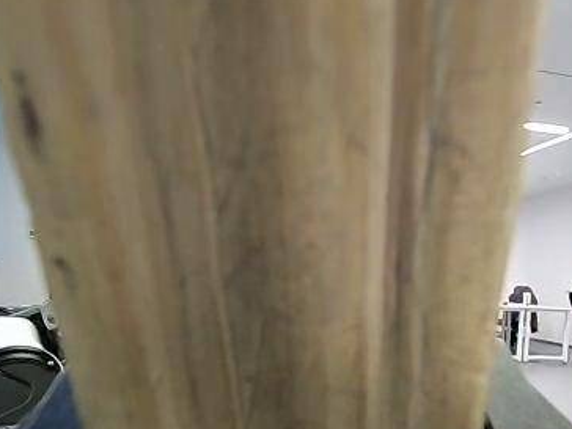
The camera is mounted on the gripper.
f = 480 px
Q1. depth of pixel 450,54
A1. 2.1 inches

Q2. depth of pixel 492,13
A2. 2.1 inches

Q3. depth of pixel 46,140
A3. 2.2 inches

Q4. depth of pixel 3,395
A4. 14.6 inches

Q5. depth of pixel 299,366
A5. 2.2 inches

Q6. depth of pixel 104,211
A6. 2.2 inches

